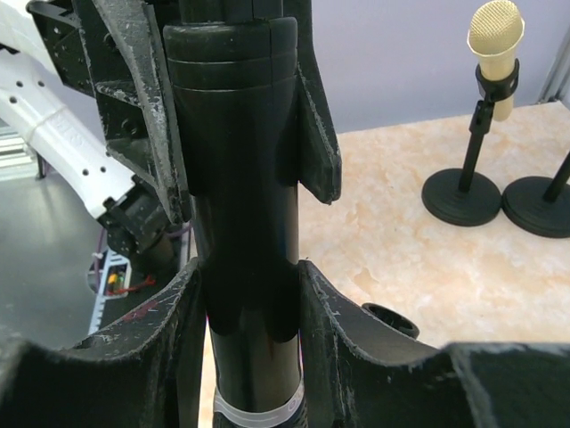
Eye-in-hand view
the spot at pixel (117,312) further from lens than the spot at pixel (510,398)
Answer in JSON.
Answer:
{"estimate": true}
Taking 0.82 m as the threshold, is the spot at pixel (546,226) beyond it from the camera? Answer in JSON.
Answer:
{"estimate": false}
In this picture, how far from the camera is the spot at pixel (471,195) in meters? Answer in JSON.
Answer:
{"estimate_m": 0.589}
